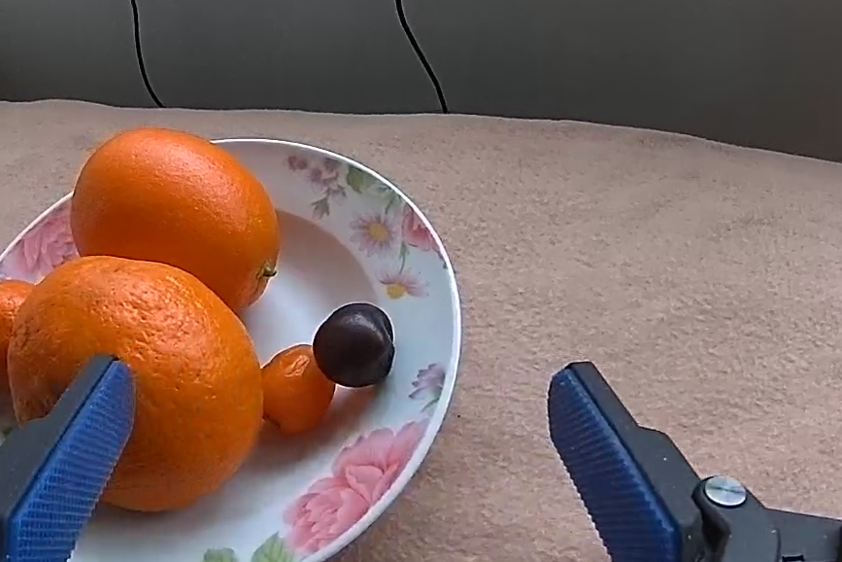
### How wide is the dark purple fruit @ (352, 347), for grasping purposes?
about 2.4 cm

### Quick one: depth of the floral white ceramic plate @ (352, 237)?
about 21.6 cm

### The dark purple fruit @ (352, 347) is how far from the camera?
about 16.5 cm

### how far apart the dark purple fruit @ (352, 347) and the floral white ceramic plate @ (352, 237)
about 5.8 cm

